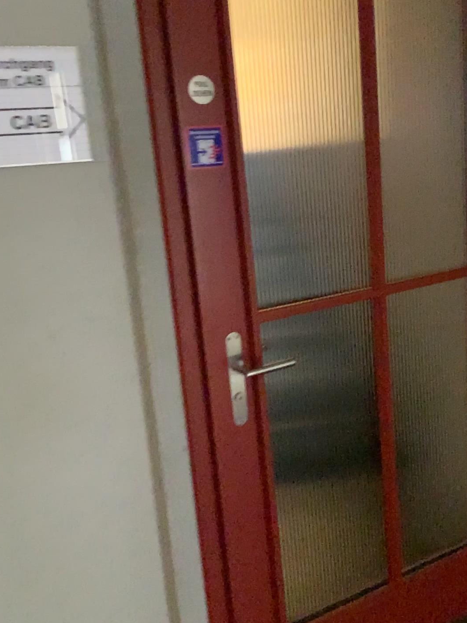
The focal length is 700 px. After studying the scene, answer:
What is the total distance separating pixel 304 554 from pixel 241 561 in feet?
0.64

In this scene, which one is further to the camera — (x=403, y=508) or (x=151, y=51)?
(x=403, y=508)

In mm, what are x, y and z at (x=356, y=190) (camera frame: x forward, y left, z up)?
(1789, -318, 311)

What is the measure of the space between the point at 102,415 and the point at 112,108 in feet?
2.06

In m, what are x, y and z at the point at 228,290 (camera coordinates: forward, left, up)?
(1.62, 0.01, 0.05)

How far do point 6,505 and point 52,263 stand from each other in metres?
0.49

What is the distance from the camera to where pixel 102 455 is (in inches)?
58.9

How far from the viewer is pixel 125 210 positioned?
1.43m

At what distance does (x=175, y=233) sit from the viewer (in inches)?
61.2

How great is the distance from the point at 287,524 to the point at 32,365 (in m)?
0.82

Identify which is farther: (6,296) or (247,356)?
(247,356)

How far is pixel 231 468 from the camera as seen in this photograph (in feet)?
5.66

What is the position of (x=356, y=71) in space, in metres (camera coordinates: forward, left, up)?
(1.73, -0.31, 0.60)

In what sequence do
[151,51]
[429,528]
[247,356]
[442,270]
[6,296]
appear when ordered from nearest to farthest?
[6,296]
[151,51]
[247,356]
[442,270]
[429,528]

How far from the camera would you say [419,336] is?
7.99ft

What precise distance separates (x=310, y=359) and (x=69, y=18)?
973 mm

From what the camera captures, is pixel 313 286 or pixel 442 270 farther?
pixel 442 270

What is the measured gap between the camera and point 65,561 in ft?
4.90

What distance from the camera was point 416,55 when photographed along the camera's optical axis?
2199mm

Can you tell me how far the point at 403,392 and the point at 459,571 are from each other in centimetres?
63

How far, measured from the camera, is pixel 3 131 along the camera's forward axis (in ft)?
4.28

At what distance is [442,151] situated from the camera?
7.39ft

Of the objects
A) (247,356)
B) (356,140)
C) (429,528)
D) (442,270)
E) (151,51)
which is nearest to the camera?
(151,51)
